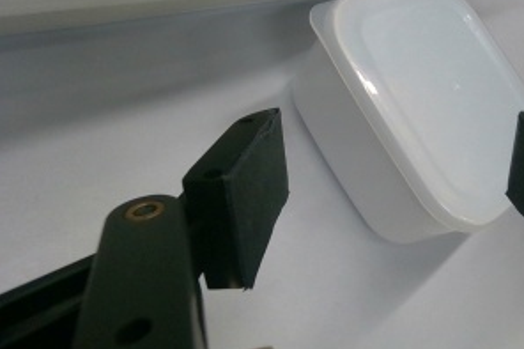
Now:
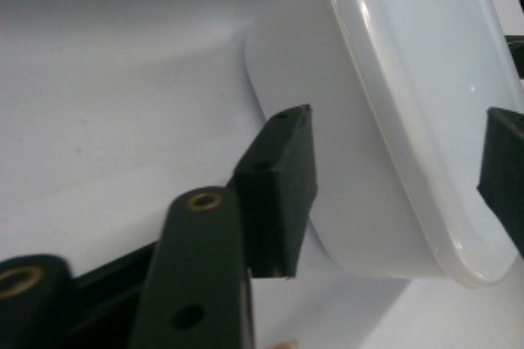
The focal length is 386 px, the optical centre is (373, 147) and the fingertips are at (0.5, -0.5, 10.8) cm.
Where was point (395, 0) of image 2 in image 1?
[376, 38]
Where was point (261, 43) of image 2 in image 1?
[301, 85]
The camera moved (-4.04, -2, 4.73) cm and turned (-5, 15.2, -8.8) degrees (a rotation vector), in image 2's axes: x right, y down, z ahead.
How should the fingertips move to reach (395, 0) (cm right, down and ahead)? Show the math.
Same point in image 1: (376, 38)
Lens distortion: small
Without the rotation = (376, 38) rotated by (5, -15.2, 8.8) degrees = (291, -9)
Parallax in x = 291 - 395 = -104 px
Pixels from centre = 291 - 373 = -82 px
Depth = (focal length · move right - pixels from centre · move ahead) / parallax = (386 · (-4.04) - (-82) · 4.73) / (-104) = (-1559.44 - (-387.86)) / (-104) = -1171.58 / (-104) = 11.3 cm
Right of the camera = (x - centre x) · depth / focal length = (395 - 373) · 11.3 / 386 = 0.6 cm
Down from the camera = (y - centre y) · depth / focal length = (0 - 147) · 11.3 / 386 = -4.3 cm
From the fingertips = (right, down, depth) - fingertips = (0.6, -4.3, 11.3) - (0.5, -0.5, 10.8) = (0.1, -3.8, 0.5) cm
Between the fingers? no
